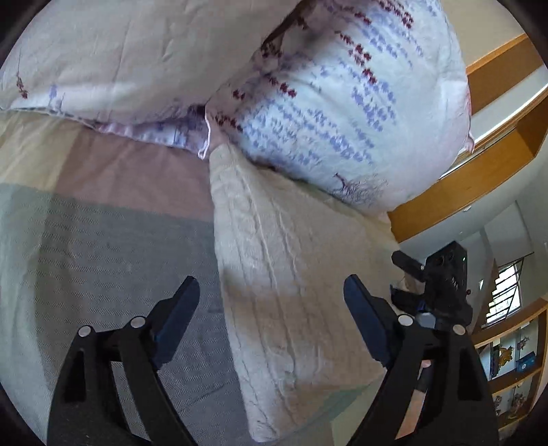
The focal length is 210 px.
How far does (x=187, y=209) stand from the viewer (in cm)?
15.8

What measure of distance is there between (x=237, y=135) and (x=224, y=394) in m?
0.234

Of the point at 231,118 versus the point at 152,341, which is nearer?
the point at 152,341

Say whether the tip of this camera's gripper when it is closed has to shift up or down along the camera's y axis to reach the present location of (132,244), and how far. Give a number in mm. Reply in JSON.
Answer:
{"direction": "up", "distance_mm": 21}

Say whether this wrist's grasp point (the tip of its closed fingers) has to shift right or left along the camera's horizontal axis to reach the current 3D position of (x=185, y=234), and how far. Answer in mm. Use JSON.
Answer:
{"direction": "left", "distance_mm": 65}

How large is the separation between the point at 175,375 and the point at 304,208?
0.710 feet

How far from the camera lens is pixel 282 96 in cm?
18.1

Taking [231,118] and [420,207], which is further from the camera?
[420,207]

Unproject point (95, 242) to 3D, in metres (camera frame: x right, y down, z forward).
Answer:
(-0.110, 0.011, 0.096)

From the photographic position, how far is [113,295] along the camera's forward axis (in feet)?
0.304

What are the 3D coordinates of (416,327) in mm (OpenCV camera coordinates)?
(58, 42, 62)

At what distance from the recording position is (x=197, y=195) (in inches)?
6.71

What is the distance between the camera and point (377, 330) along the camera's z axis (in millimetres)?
72

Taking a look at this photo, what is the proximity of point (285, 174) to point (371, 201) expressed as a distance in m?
0.175

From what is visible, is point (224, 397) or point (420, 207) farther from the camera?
point (420, 207)

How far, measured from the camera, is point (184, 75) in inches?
4.35

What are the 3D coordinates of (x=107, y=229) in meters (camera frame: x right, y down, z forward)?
(-0.107, 0.003, 0.105)

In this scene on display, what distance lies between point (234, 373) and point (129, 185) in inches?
6.15

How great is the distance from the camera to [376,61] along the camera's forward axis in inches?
5.67

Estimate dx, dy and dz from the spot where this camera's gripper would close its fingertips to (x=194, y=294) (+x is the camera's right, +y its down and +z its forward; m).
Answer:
(-0.040, 0.001, -0.031)

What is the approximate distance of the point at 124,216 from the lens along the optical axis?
118mm

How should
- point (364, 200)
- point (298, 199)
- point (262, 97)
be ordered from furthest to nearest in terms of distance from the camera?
1. point (364, 200)
2. point (298, 199)
3. point (262, 97)

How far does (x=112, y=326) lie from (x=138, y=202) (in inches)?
3.45

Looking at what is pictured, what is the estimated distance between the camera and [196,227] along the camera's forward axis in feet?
0.514

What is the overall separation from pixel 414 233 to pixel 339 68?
1681 millimetres

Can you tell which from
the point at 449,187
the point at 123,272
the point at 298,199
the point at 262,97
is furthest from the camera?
the point at 449,187

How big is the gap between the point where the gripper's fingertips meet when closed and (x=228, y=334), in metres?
0.053
